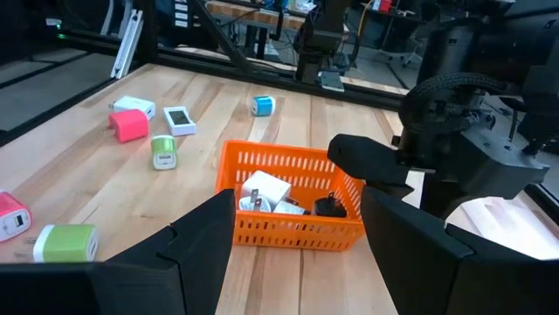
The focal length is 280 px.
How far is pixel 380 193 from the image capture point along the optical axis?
98 millimetres

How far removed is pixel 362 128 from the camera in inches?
21.39

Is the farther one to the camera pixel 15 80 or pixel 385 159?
pixel 15 80

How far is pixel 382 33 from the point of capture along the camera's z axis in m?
3.796

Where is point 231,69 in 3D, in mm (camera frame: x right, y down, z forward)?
(-103, -189, 637)

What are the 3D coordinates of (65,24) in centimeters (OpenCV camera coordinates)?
(-48.5, -29.6, 64.2)

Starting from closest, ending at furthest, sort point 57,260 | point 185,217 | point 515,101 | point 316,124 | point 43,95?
point 185,217 → point 515,101 → point 57,260 → point 316,124 → point 43,95

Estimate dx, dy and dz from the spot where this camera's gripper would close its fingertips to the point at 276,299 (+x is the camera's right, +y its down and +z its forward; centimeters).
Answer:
(-1.2, 10.7, 13.7)

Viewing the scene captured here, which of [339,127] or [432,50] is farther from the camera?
[339,127]

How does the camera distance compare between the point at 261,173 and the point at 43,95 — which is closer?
the point at 261,173

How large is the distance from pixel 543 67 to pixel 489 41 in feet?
0.161

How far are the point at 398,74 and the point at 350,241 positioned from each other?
3.837 meters

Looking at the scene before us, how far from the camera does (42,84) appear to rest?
2153mm

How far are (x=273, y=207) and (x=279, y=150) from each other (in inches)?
2.80

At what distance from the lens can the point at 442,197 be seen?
0.292 meters

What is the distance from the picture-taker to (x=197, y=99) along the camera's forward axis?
1.733ft

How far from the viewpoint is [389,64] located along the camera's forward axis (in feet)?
13.216

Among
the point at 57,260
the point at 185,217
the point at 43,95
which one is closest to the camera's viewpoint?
the point at 185,217

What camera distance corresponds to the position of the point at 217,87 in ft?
1.919

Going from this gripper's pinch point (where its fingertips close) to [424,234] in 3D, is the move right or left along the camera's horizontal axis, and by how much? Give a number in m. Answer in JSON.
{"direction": "right", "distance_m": 0.025}

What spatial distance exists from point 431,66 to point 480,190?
0.109 metres

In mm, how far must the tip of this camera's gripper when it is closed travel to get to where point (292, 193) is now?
246

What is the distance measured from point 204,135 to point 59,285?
0.408m

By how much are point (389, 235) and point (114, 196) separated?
303 mm

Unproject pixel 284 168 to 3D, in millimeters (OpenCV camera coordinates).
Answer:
(7, 17, 344)

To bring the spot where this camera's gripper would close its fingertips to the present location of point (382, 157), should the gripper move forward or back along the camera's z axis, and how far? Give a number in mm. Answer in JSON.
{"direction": "forward", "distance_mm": 131}

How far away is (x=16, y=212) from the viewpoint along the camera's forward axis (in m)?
0.238
